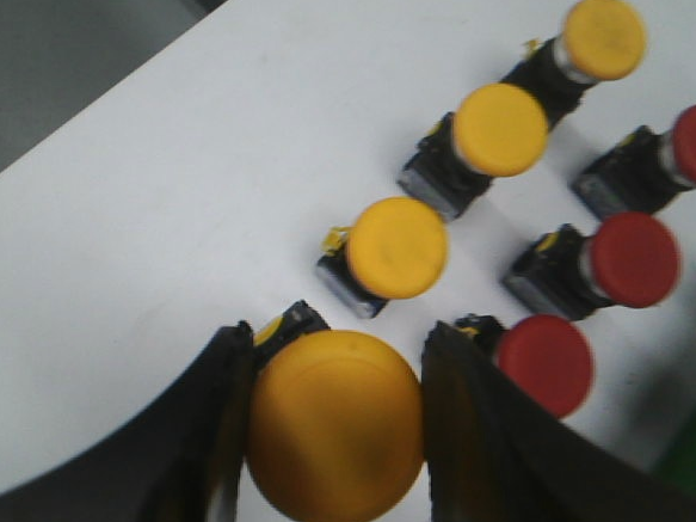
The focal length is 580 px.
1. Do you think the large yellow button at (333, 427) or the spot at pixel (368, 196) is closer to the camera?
large yellow button at (333, 427)
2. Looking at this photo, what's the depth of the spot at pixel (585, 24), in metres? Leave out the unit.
0.244
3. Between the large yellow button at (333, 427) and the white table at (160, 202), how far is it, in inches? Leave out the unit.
7.4
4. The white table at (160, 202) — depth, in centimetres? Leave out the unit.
27.2
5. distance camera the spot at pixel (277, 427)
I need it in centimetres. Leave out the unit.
11.6
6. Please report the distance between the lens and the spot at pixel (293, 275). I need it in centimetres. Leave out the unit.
27.9
